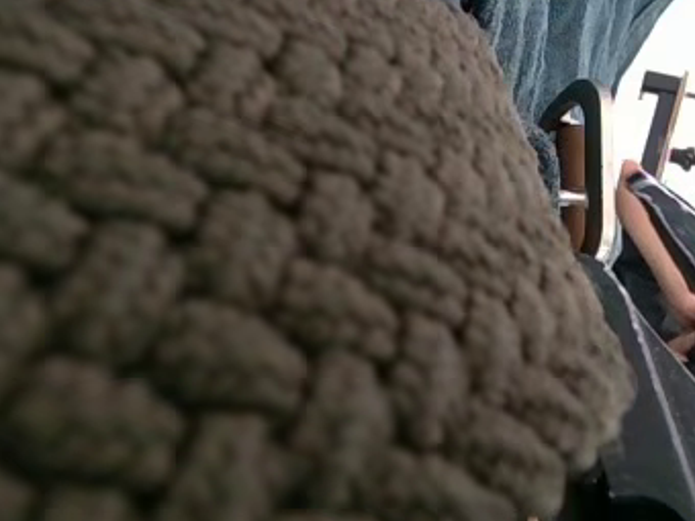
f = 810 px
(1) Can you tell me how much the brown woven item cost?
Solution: No, I can't tell its price.
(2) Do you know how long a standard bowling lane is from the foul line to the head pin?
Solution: It is 60 feet, or about 18.3 metres, from the foul line to the head pin.
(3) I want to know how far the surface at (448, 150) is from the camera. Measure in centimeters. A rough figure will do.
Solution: approx. 6 centimeters
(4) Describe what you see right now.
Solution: A brown, thickly woven item fills most of the view up close, with blue denim-like fabric, a metal buckle and a black piece with pale stitching along the right side.
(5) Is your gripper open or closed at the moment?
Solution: I can't tell, because my gripper isn't clearly visible in this view.
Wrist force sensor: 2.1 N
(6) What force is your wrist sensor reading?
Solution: 2.1 N
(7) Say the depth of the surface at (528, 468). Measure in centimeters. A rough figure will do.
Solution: approx. 5 centimeters
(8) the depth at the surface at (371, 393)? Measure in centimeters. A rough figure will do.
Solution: approx. 5 centimeters
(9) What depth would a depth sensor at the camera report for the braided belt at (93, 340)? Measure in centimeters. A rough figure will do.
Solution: approx. 4 centimeters
